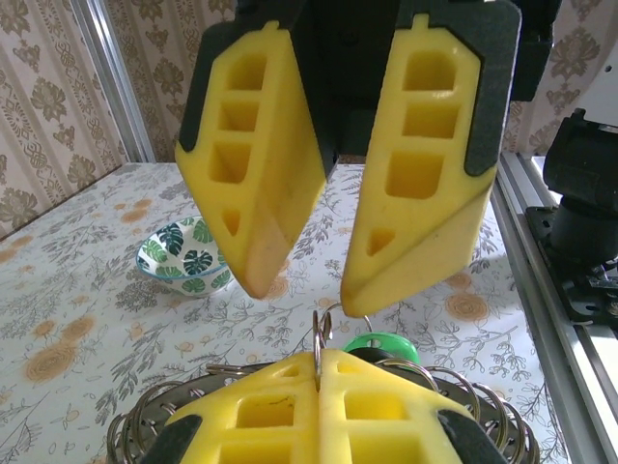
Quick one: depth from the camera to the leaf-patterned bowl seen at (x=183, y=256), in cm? 44.6 cm
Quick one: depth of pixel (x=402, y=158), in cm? 7.9 cm
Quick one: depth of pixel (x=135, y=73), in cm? 75.6 cm
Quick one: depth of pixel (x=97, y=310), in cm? 40.9 cm
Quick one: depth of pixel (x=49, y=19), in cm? 63.6 cm
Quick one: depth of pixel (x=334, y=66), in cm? 12.0 cm
